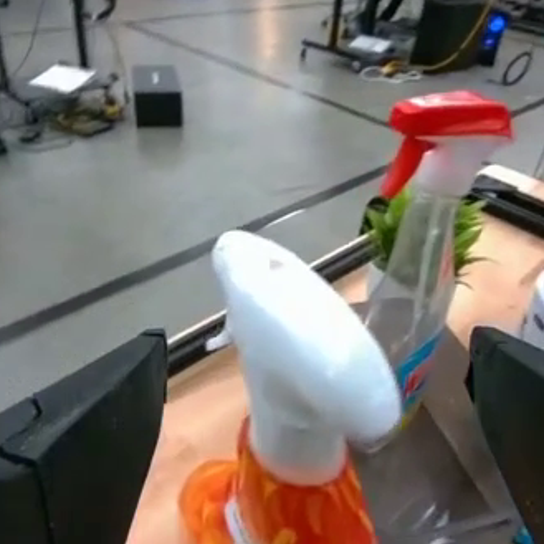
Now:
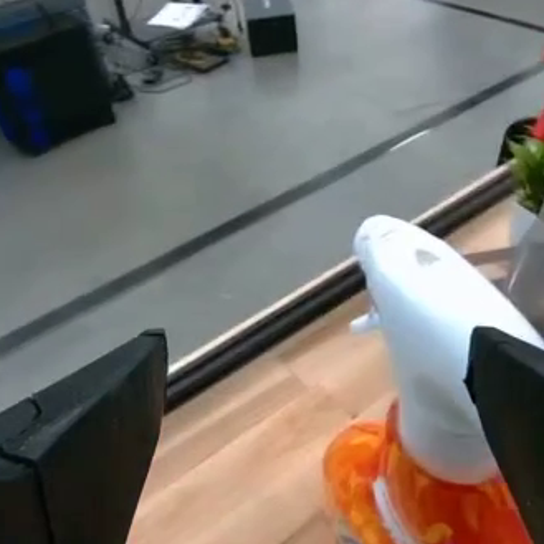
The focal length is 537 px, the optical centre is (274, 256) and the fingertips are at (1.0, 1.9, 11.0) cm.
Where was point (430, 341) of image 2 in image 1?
[279, 342]
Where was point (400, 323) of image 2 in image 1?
[251, 328]
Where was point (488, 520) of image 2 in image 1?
[331, 522]
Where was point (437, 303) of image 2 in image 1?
[285, 307]
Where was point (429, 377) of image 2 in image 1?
[278, 377]
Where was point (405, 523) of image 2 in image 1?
[254, 537]
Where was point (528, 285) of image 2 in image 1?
[379, 332]
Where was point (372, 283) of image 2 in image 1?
[226, 291]
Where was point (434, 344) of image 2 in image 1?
[283, 345]
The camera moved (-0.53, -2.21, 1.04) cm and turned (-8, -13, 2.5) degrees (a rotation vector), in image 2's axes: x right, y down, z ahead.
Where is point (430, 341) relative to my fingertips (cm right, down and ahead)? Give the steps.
In image 1: (279, 342)
Lens distortion: small
Without the rotation = (279, 342) rotated by (8, 13, -2.5) degrees = (405, 264)
Disparity in y = 264 − 341 = -77 px
Pixels from centre = 264 − 256 = 8 px
Depth = (focal length × move down − pixels from centre × move ahead) ÷ disparity = (537 × (-2.21) − 8 × 1.04) ÷ (-77) = (-1186.77 − 8.32) ÷ (-77) = -1195.09 ÷ (-77) = 15.5 cm
Right of the camera = (x − centre x) × depth ÷ focal length = (430 − 274) × 15.5 ÷ 537 = 4.5 cm
Down from the camera = (y − centre y) × depth ÷ focal length = (341 − 256) × 15.5 ÷ 537 = 2.5 cm
From the fingertips = (right, down, depth) − fingertips = (4.5, 2.5, 15.5) − (1.0, 1.9, 11.0) = (3.5, 0.6, 4.5) cm
Between the fingers? no
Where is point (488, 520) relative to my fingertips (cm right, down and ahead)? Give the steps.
In image 1: (331, 522)
Lens distortion: small
Without the rotation = (331, 522) rotated by (8, 13, -2.5) degrees = (463, 440)
Disparity in y = 440 − 520 = -80 px
Pixels from centre = 440 − 256 = 184 px
Depth = (focal length × move down − pixels from centre × move ahead) ÷ disparity = (537 × (-2.21) − 184 × 1.04) ÷ (-80) = (-1186.77 − 191.36) ÷ (-80) = -1378.13 ÷ (-80) = 17.2 cm
Right of the camera = (x − centre x) × depth ÷ focal length = (488 − 274) × 17.2 ÷ 537 = 6.9 cm
Down from the camera = (y − centre y) × depth ÷ focal length = (520 − 256) × 17.2 ÷ 537 = 8.5 cm
From the fingertips = (right, down, depth) − fingertips = (6.9, 8.5, 17.2) − (1.0, 1.9, 11.0) = (5.9, 6.6, 6.2) cm
Between the fingers? no
